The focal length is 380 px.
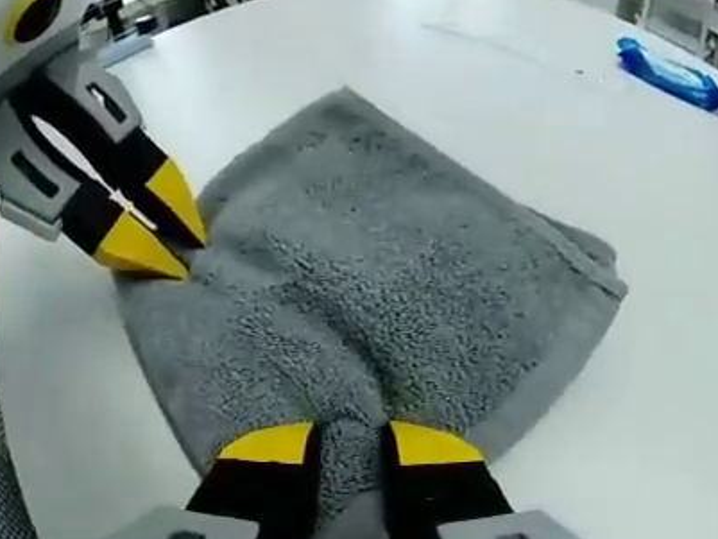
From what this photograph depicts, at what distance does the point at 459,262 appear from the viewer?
0.152 m

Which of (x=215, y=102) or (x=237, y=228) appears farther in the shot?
(x=215, y=102)

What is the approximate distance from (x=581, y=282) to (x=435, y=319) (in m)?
0.067

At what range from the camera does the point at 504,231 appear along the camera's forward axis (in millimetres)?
159

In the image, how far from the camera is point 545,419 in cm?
13.1

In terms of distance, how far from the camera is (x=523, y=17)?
48.9 centimetres

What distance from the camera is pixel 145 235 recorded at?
5.75 inches

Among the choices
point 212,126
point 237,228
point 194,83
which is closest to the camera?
point 237,228

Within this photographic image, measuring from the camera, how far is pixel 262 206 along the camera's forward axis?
18.3cm

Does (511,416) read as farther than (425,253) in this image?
No

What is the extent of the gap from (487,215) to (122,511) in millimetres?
208

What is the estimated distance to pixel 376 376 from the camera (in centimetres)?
13.2

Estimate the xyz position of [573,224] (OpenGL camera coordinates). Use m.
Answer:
(0.125, 0.025, -0.194)

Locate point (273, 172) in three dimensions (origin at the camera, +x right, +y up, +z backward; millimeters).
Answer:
(-46, 52, -195)

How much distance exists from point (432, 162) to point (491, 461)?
143 mm

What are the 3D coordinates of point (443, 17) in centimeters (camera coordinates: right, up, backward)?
(13.1, 37.6, -46.5)

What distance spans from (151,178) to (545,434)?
0.203 meters

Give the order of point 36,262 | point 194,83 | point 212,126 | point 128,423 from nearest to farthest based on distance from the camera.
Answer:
point 128,423 → point 36,262 → point 212,126 → point 194,83

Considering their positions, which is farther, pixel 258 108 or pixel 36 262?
pixel 258 108

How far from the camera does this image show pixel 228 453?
0.086 metres

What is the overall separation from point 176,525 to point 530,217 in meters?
0.173

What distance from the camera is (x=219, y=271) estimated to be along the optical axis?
0.537 feet

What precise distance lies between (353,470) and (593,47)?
0.609 metres
